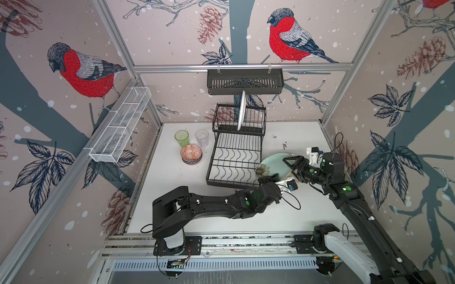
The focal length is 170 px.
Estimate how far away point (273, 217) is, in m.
0.828
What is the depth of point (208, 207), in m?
0.483
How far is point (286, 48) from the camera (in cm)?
90.1
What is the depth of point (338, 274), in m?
0.691
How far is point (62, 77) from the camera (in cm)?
58.3
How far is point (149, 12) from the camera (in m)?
0.770
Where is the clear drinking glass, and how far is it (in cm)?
(202, 136), 112.9 cm
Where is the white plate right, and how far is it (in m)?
(242, 109), 0.783 m
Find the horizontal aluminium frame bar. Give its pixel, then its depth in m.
(207, 68), 0.927 m
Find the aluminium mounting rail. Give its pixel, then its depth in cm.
(325, 246), 63.8 cm
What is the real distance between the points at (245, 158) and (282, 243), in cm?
45.1
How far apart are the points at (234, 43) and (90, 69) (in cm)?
64.4
